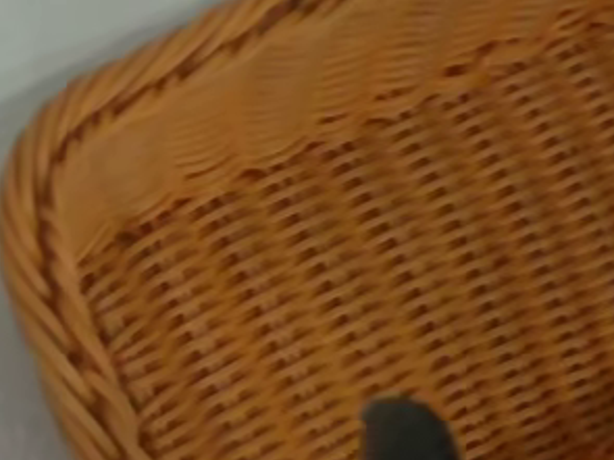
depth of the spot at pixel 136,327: 34.8 centimeters
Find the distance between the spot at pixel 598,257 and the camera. 41.8 centimeters
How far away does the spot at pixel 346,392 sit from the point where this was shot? 37.5 centimeters
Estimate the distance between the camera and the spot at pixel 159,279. 35.2 centimeters
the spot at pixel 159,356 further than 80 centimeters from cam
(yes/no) no
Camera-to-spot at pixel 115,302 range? 34.9 centimeters
